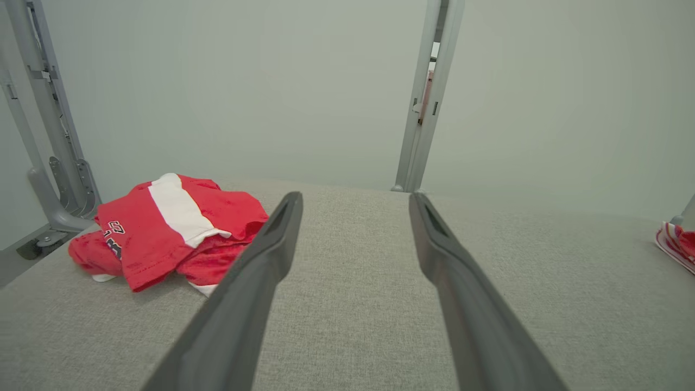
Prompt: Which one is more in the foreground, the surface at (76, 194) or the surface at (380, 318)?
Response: the surface at (380, 318)

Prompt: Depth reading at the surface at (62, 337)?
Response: approximately 20.9 cm

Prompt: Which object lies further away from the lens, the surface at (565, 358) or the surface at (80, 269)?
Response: the surface at (80, 269)

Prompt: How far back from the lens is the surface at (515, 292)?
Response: approximately 28.8 cm

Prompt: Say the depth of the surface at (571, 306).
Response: approximately 27.7 cm

